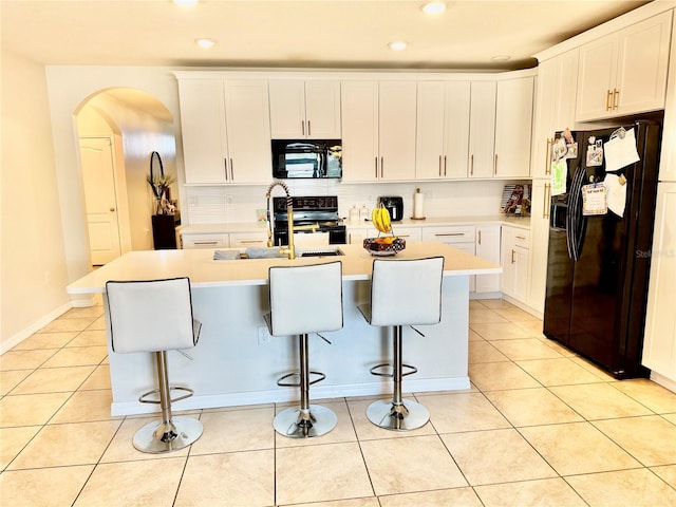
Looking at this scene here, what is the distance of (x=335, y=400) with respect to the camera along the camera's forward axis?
9.36 feet

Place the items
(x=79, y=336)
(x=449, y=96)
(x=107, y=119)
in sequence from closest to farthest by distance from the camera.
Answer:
(x=79, y=336)
(x=449, y=96)
(x=107, y=119)

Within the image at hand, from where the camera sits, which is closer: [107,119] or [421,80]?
[421,80]

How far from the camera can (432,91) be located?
4770 millimetres

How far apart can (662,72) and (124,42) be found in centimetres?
397

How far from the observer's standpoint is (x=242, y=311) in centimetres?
273

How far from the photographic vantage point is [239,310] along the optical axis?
273 cm

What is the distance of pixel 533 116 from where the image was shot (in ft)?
15.3

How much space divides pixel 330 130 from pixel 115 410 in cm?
323

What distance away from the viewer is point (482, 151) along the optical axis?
493 cm

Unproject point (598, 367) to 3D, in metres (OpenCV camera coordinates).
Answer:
(1.88, 0.82, 3.26)

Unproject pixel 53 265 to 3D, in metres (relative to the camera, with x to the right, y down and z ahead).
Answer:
(-2.89, 0.12, 4.59)

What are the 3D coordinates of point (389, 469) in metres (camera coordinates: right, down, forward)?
(0.25, 1.04, 2.16)

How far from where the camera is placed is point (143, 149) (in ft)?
25.8

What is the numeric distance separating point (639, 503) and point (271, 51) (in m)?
4.09

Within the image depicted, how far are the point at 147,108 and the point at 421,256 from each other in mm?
6596

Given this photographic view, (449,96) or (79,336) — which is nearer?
(79,336)

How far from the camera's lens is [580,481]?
2061 mm

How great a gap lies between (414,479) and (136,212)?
21.6ft

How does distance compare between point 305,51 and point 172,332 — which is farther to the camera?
point 305,51

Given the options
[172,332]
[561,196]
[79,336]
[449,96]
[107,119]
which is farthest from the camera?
[107,119]

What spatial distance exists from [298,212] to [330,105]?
119cm

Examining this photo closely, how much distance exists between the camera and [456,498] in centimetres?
196
